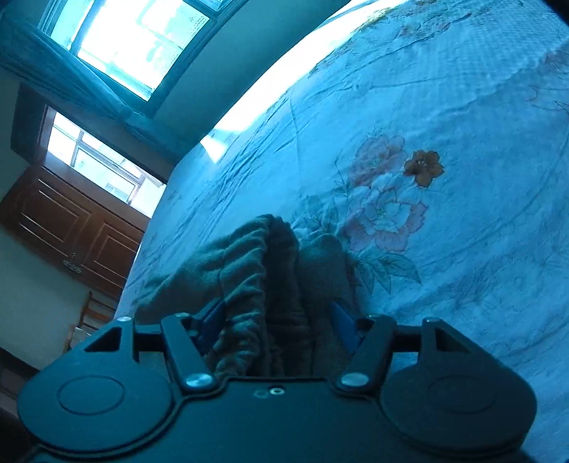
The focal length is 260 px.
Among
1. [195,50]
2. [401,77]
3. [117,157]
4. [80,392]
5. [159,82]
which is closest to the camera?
[80,392]

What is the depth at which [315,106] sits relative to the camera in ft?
1.153

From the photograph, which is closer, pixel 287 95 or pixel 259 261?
pixel 259 261

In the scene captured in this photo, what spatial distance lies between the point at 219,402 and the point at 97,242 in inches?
101.19

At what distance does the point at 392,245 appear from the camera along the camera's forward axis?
15.3 cm

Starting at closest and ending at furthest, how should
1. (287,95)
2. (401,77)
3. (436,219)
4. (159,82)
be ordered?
1. (436,219)
2. (401,77)
3. (287,95)
4. (159,82)

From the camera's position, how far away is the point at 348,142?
240mm

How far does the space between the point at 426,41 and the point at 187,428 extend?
1.300 ft

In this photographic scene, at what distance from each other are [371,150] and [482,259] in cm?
13.9

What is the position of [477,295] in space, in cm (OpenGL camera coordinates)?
(9.5, -2.5, -9.9)

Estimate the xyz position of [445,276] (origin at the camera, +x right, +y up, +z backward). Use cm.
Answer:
(8.6, -1.7, -11.7)

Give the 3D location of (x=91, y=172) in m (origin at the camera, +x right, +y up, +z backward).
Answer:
(-3.032, 1.137, -3.409)

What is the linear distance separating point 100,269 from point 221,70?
6.171 feet

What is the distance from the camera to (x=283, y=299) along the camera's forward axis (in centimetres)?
14.5

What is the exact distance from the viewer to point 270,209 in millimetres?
300

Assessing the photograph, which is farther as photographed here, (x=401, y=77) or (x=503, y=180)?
(x=401, y=77)

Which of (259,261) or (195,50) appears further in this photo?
(195,50)

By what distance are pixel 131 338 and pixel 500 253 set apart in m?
0.161

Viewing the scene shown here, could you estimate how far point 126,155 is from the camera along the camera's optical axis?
1.795 m

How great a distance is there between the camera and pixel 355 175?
211 mm

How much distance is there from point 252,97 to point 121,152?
153.6cm

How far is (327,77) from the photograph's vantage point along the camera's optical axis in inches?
14.85

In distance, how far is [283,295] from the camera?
5.74 inches
